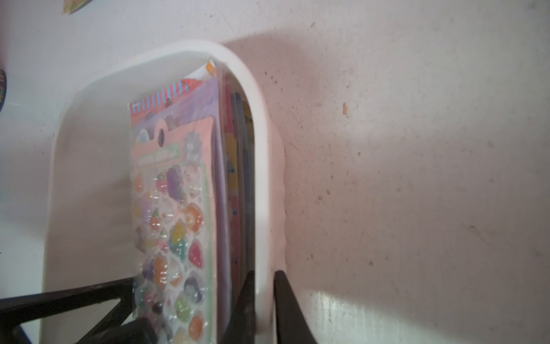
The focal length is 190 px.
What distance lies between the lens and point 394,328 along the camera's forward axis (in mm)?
109

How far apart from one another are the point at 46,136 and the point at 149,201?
28.7cm

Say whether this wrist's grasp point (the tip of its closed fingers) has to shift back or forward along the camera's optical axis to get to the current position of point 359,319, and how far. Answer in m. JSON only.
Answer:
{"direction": "forward", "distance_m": 0.020}

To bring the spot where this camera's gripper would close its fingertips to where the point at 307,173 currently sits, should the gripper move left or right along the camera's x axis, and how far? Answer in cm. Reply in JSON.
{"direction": "right", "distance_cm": 2.7}

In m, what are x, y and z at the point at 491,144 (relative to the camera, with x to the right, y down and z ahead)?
(0.114, -0.013, 0.098)

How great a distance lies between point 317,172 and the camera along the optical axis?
5.08 inches

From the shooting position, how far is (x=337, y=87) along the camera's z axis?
0.418 ft

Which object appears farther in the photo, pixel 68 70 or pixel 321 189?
pixel 68 70

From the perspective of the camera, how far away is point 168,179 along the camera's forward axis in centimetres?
11.9

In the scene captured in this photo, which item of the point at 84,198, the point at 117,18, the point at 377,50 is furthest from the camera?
the point at 117,18

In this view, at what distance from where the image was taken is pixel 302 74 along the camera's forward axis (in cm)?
13.7

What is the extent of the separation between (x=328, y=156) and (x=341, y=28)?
8.1cm

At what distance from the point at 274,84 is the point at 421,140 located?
10.0 centimetres

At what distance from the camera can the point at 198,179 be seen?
0.358 ft

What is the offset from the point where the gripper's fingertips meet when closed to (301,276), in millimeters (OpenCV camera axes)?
(22, 15, 34)

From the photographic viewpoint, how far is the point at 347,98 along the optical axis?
4.90 inches

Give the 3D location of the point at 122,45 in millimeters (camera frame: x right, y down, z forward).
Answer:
(-166, -135, 221)

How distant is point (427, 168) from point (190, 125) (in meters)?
0.136

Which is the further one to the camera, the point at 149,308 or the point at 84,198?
the point at 84,198

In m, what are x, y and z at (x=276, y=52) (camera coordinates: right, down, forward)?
(0.007, -0.083, 0.145)

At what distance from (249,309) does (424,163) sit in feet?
0.374

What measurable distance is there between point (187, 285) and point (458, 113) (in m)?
0.176

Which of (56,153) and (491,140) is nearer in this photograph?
(491,140)

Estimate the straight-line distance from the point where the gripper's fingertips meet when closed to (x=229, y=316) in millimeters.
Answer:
39

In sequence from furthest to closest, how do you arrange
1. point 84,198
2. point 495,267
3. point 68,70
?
1. point 68,70
2. point 84,198
3. point 495,267

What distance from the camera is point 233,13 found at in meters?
0.163

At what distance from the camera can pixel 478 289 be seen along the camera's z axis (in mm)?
97
